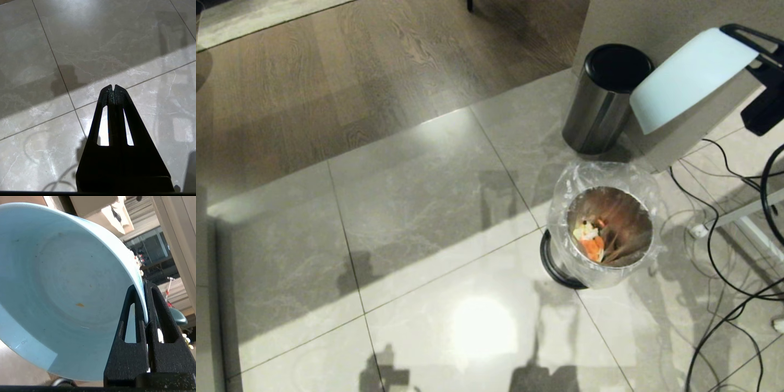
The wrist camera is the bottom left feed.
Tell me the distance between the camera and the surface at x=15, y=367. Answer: 88.3cm
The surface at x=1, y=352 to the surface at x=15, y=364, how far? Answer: 8.9cm
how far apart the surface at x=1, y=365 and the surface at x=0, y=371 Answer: 2.7cm
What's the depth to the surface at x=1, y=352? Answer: 85.7cm
